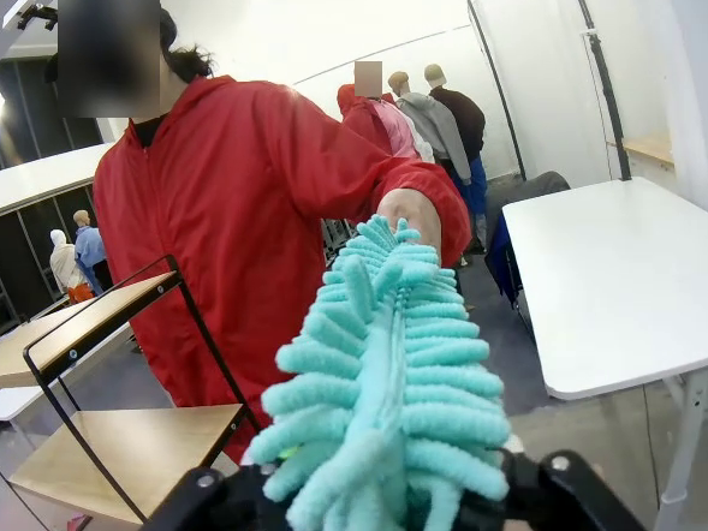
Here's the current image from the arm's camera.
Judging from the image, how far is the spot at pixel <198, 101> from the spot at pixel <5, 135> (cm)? approximately 662.6 cm
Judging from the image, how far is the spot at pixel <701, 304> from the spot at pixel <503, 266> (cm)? approximately 168.4 cm
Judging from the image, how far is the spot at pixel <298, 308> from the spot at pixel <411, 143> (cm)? approximately 182.5 cm
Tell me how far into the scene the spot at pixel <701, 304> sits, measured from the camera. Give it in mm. approximately 577 mm
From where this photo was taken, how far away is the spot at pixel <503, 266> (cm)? approximately 224.7 cm
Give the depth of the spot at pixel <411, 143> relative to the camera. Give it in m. approximately 2.292 m
